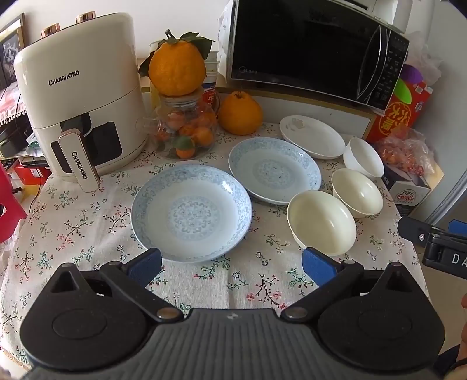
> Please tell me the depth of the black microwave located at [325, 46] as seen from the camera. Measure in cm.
Maybe 36.8 cm.
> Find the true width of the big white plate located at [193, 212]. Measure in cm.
About 17.7 cm across.
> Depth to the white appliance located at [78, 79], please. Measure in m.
Approximately 0.222 m.
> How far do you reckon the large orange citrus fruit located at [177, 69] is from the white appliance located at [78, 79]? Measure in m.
~0.154 m
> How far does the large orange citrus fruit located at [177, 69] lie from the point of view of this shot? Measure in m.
That's 0.278 m.
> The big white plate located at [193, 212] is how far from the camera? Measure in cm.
It's roughly 32.9 cm from the lens.
